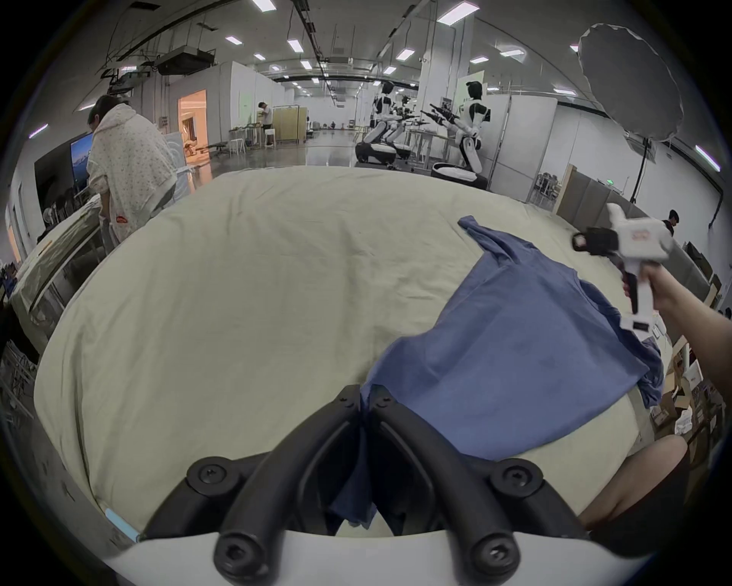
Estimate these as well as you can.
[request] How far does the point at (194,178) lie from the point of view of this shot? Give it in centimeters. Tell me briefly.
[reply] I'd estimate 283.6 cm.
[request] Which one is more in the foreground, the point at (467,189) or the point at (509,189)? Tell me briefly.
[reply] Closer: the point at (467,189)
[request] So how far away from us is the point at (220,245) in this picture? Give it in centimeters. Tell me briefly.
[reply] Its depth is about 31.1 cm.
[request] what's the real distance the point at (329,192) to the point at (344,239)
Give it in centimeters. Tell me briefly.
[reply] roughly 27.8 cm
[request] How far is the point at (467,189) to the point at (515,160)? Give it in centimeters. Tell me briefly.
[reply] ~265.6 cm
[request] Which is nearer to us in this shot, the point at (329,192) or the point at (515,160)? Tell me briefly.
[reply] The point at (329,192) is nearer.
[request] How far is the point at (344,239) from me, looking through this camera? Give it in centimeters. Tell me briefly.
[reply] Estimated at 34.9 cm.
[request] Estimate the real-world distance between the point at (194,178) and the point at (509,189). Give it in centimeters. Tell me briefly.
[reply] Somewhere around 539.5 cm.
